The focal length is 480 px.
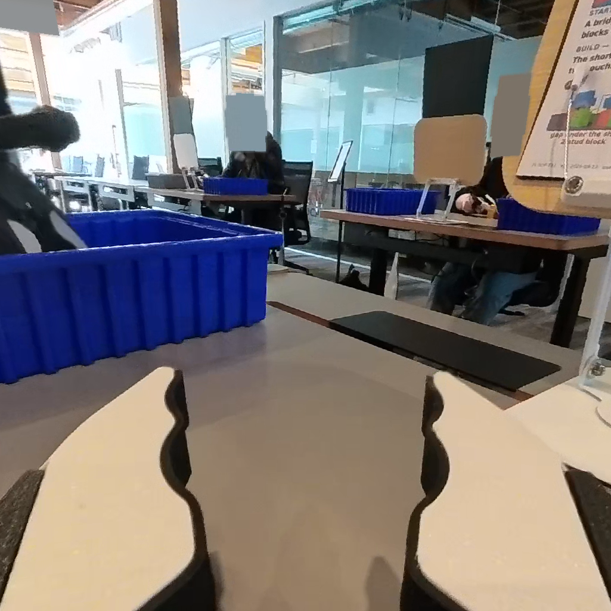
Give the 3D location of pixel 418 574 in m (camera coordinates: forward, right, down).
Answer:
(0.064, 0.017, 0.039)

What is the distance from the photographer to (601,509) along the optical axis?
0.075 meters

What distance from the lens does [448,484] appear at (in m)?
0.081

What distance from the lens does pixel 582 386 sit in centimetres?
41.1

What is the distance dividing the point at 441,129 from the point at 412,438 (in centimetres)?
191.0

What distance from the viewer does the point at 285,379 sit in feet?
1.403

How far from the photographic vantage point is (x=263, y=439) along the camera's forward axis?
321 millimetres

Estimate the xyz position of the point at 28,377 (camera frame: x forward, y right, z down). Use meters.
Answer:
(0.411, -0.237, 0.064)

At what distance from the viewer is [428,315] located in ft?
2.148

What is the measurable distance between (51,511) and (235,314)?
19.16 inches

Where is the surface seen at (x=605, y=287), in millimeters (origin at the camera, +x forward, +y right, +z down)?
(398, 244, -12)

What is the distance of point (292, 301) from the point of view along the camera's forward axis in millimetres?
702

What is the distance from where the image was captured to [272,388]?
0.405 metres

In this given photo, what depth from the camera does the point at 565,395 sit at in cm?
40.2

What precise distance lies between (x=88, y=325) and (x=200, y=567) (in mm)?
414
